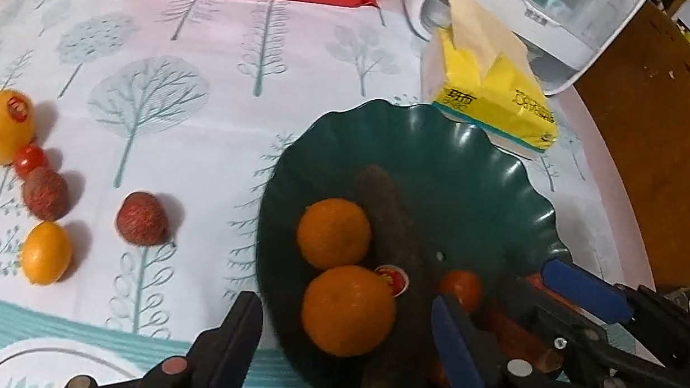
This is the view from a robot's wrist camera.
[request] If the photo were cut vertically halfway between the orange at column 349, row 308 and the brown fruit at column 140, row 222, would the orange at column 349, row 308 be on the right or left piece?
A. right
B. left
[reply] A. right
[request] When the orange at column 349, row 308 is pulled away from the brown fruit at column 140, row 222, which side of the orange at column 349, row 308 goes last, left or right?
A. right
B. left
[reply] B. left
